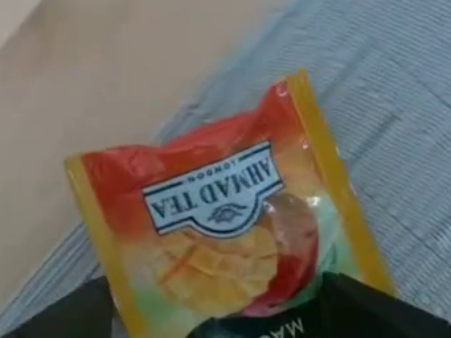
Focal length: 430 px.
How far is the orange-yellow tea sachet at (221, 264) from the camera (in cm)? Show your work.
Actual size ≈ 5.7 cm
Edges: (116, 306), (358, 210)
Size in pixels = √((358 − 116)² + (306 − 210)²) = 260 px
Distance = focal length × actual size / size in pixels = 430 × 5.7 / 260 = 9.4 cm
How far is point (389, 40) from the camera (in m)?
0.105
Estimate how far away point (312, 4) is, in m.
0.105
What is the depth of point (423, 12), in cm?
10.5
